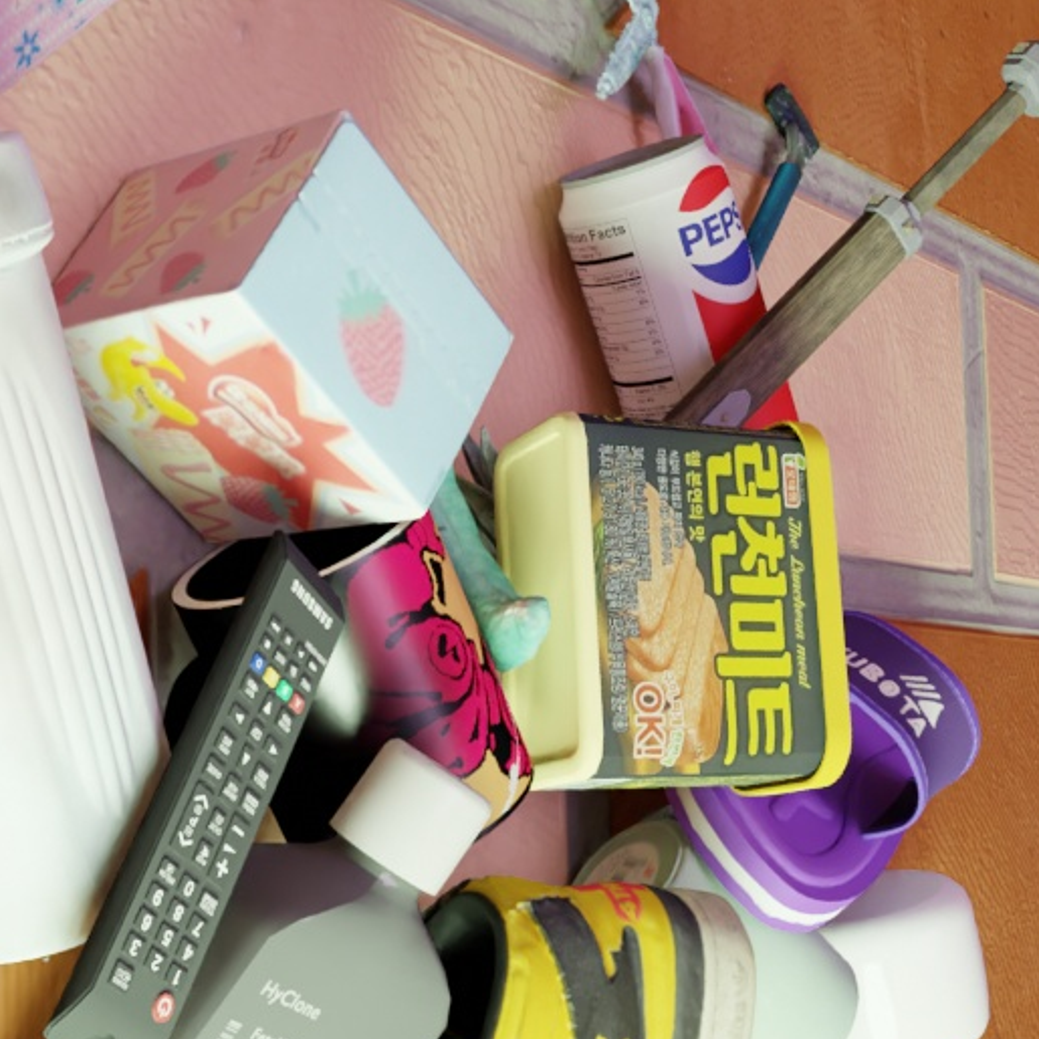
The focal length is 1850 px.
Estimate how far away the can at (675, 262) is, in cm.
76.2
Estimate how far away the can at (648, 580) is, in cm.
64.8
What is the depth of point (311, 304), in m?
0.512
